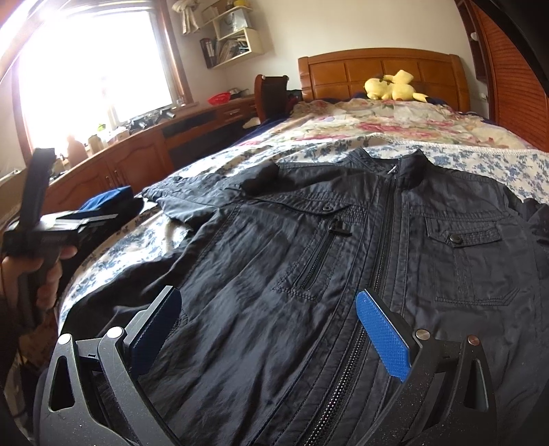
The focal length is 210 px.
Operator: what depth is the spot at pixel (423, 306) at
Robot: 12.6 centimeters.
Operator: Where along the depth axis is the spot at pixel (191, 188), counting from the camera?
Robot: 45.2 centimeters.
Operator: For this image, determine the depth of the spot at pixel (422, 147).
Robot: 42.7 centimeters.
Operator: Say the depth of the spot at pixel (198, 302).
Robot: 18.0 centimeters.
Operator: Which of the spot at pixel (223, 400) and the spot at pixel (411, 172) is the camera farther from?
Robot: The spot at pixel (411, 172).
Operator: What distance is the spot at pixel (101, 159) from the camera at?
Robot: 77.7 centimeters.
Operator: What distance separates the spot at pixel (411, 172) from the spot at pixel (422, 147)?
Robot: 26.0 centimeters.
